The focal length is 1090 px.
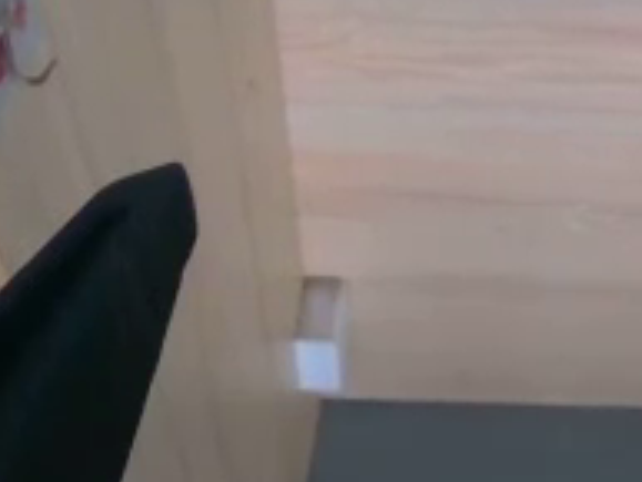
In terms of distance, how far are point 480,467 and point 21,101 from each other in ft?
3.035

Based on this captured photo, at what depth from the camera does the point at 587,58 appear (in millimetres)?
919

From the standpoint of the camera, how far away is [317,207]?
1.075m

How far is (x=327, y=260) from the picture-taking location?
1126 millimetres

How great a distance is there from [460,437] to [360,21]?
53.8 cm

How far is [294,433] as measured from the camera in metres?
1.134

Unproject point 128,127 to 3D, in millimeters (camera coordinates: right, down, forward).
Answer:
(-83, -49, 534)

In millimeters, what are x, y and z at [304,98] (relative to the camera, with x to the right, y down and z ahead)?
(-9, -119, 979)

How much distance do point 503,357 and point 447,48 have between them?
0.426 m

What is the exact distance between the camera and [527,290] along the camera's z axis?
113.7cm

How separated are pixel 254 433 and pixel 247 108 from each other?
27.0cm

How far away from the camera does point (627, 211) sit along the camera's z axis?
3.421 ft

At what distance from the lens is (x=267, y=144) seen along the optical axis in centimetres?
91.8

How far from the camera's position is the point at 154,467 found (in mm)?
638

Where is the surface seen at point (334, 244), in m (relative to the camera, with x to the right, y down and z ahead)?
(0.019, 0.007, 1.109)

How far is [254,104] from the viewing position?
84.4cm

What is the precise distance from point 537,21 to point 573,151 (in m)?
0.147
